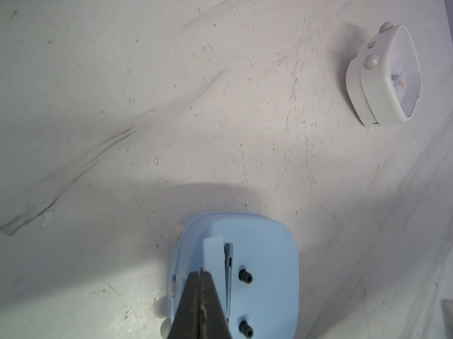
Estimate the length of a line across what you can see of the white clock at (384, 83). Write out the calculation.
Real size ≈ 9.6 cm
Endpoints: (372, 38), (396, 123)
Size in the image = √((396 - 372)² + (123 - 38)²) = 88 px
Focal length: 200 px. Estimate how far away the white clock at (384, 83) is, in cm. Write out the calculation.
Depth = focal length × real size / size in the image = 200 × 9.6 / 88 = 21.8 cm
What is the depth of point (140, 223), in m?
0.144
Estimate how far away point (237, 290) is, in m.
0.125
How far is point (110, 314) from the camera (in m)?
0.132
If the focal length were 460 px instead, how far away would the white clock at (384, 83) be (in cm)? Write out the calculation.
Depth = focal length × real size / size in the image = 460 × 9.6 / 88 = 50.2 cm
